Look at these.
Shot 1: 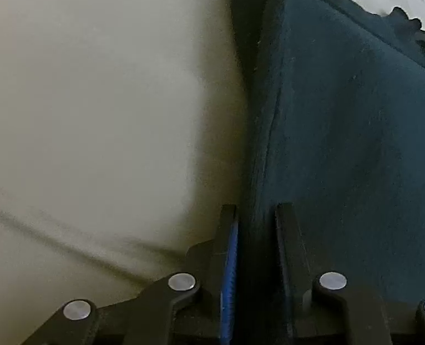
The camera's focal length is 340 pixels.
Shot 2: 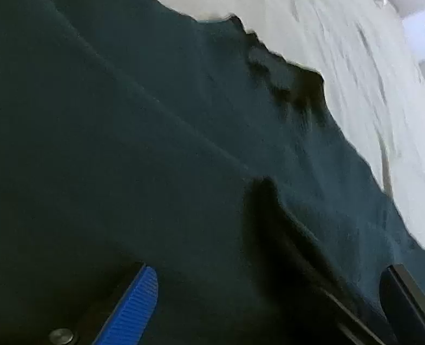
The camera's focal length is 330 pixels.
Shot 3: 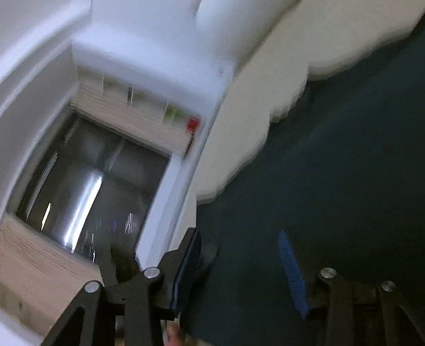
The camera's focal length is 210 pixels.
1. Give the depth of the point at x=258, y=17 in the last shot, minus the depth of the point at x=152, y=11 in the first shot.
60.4 centimetres
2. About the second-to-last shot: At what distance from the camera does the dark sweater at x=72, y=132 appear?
12.9 centimetres
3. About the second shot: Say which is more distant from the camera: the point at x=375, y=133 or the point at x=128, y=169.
the point at x=375, y=133
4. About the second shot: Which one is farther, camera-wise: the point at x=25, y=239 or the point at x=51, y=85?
the point at x=51, y=85
